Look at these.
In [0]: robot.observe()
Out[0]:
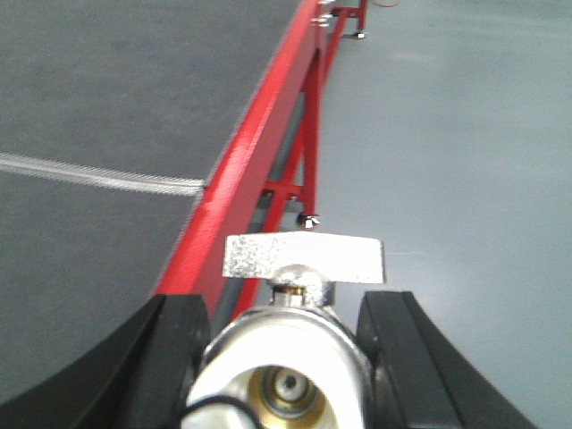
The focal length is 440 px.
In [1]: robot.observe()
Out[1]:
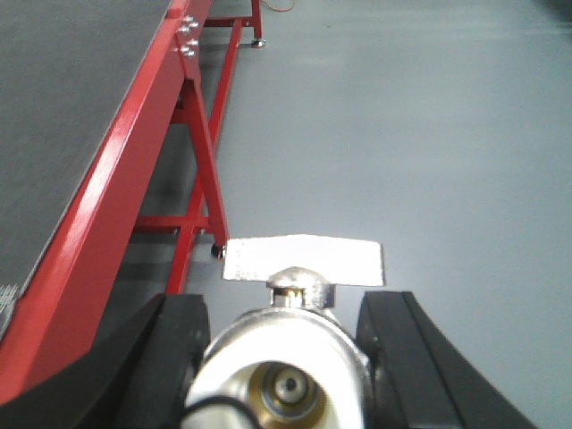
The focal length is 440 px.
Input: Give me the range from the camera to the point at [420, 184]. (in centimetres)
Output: Roughly 155.9 cm.
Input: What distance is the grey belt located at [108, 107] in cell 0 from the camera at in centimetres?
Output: Roughly 66.4 cm.
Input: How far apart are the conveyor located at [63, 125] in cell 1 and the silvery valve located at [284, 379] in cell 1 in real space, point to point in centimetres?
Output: Best guess: 60.6 cm.
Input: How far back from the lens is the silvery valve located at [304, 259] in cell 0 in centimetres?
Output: The silvery valve located at [304, 259] in cell 0 sits about 15.6 cm away.
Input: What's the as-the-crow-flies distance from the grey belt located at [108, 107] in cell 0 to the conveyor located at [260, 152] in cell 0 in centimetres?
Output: About 24.4 cm, straight-line.
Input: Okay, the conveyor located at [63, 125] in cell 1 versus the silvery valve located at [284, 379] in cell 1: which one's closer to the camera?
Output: Going with the silvery valve.
